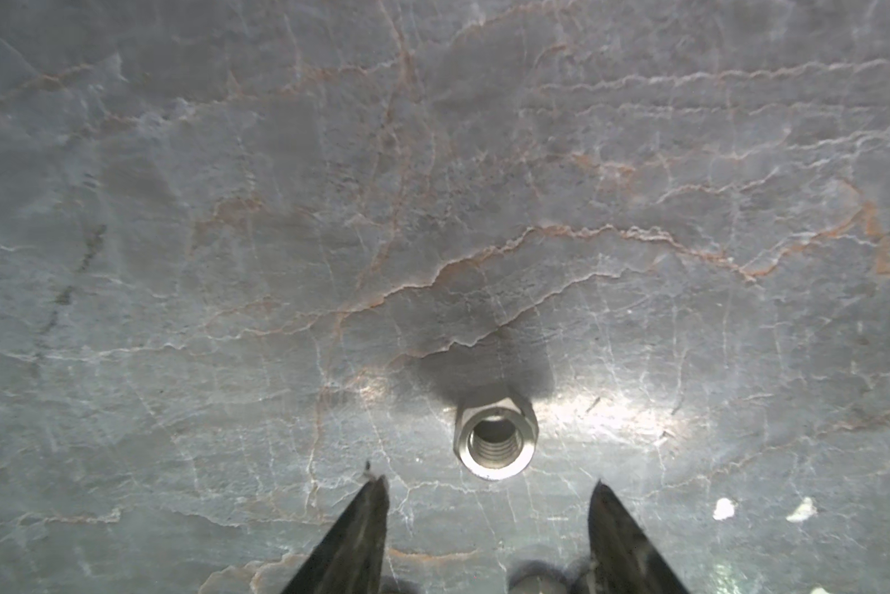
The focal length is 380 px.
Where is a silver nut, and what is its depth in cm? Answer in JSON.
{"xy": [495, 438], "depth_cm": 11.9}
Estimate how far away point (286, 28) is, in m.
0.092
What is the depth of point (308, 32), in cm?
9.2
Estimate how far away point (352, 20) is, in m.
0.092
